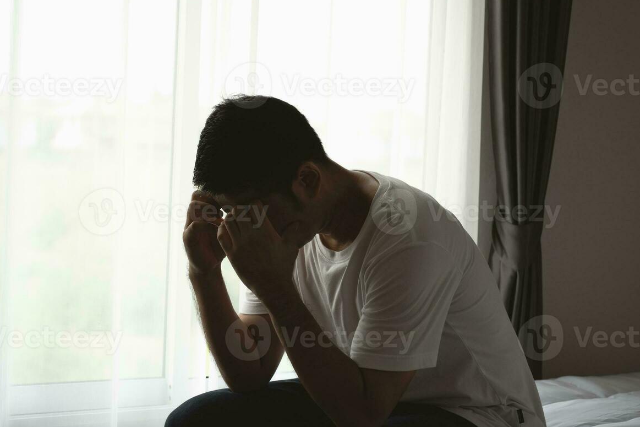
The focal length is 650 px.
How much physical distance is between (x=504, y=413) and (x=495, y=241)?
131 cm

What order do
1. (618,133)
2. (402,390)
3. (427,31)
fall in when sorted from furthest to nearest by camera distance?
(618,133) > (427,31) > (402,390)

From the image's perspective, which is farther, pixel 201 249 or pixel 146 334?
pixel 146 334

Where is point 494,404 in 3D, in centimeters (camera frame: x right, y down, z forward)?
(33, 36, 122)

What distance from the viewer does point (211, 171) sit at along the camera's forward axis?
115 cm

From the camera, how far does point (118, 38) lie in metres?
1.86

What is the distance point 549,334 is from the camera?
102 inches

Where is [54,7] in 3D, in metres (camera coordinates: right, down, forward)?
(-0.75, -0.58, 1.80)

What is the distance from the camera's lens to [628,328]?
2.77 metres

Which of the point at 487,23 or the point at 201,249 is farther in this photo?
the point at 487,23

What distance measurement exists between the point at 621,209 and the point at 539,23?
2.83ft

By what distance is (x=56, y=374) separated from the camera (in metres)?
1.81

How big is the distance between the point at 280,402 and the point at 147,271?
0.80 m

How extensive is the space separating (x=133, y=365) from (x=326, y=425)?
867 millimetres

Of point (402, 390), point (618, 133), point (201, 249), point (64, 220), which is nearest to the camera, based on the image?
point (402, 390)

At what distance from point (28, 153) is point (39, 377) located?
0.63 m

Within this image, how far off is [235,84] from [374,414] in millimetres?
1237

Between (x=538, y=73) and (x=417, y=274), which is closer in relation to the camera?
(x=417, y=274)

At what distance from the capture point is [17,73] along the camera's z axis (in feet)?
5.75

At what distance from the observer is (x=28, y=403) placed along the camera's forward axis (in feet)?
5.89

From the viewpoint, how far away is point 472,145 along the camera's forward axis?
2410 millimetres

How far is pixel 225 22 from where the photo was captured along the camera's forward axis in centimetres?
198

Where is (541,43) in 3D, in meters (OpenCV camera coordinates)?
(0.81, -0.62, 2.43)
